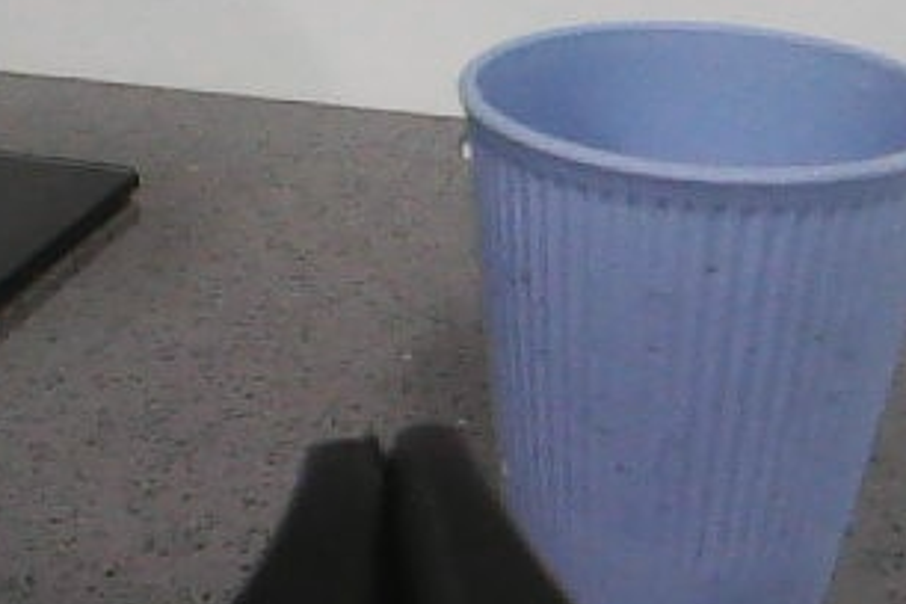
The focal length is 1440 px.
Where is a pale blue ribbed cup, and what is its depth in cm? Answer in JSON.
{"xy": [706, 193], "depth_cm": 20.8}
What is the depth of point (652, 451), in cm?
22.9
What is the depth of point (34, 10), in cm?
59.0
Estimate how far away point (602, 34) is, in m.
0.281
